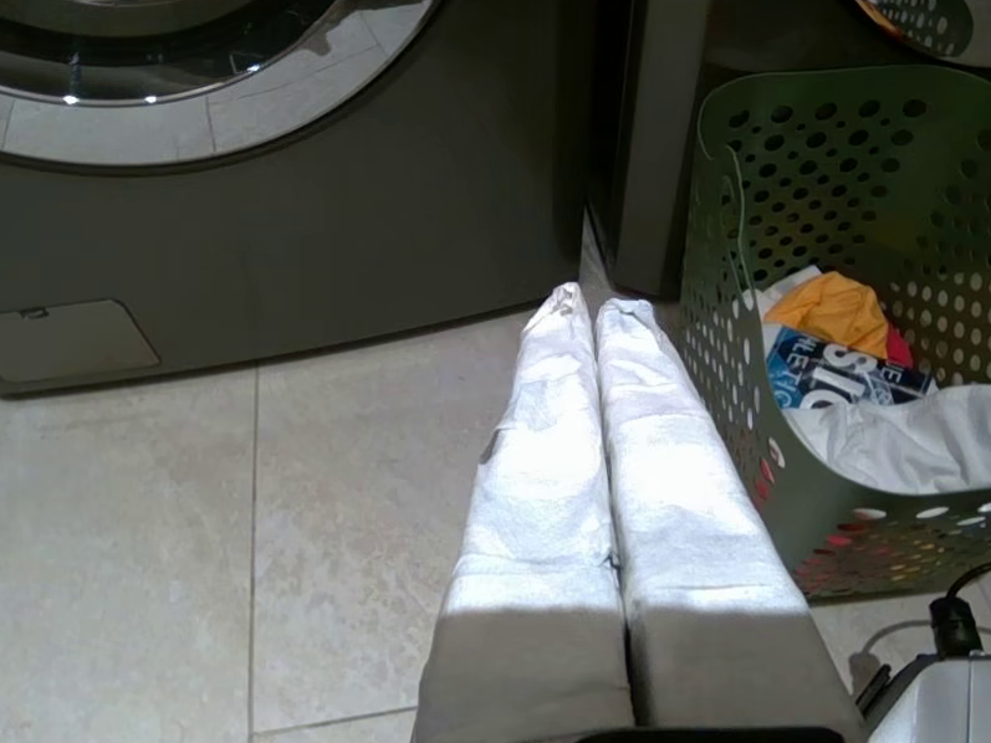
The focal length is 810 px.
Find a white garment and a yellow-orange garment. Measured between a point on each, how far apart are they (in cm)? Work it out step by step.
White garment: pixel (929, 446), depth ≈ 68.9 cm
Yellow-orange garment: pixel (829, 309), depth ≈ 79.4 cm
Gap across the image ≈ 13.4 cm
Depth gap = 79.4 - 68.9 = 10.5 cm
Straight-line distance = sqrt(gap across the image^2 + depth gap^2) = sqrt(13.4^2 + 10.5^2) = 17.0 cm
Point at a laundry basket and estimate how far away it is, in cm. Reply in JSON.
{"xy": [879, 173], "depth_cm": 77.5}
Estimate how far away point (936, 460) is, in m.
0.682
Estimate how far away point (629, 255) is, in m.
0.890
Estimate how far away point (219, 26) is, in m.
0.606
